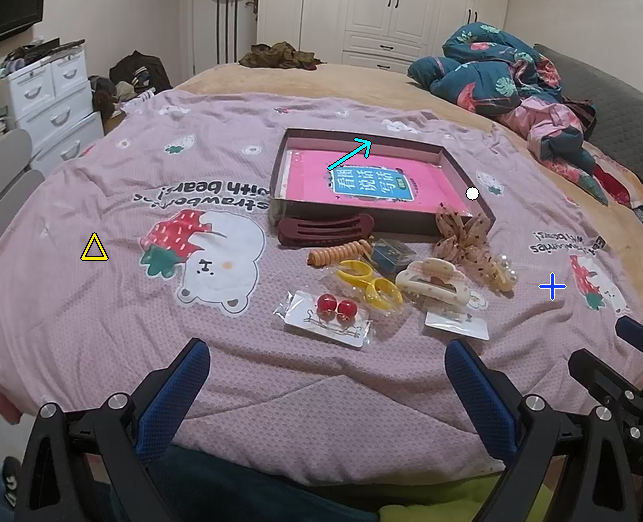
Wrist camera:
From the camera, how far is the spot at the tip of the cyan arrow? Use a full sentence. The camera sees the spot at the tip of the cyan arrow at a depth of 48.8 centimetres.
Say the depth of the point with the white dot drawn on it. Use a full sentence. The range from the camera to the point with the white dot drawn on it is 40.1 centimetres.
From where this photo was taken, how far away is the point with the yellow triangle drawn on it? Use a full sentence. The z-distance from the camera to the point with the yellow triangle drawn on it is 27.8 centimetres.
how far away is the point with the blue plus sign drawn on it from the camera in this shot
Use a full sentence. Along the camera's viewing axis, the point with the blue plus sign drawn on it is 29.9 centimetres out.
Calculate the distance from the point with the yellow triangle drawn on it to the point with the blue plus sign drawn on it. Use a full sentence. The point with the yellow triangle drawn on it and the point with the blue plus sign drawn on it sit about 60.5 centimetres from each other.
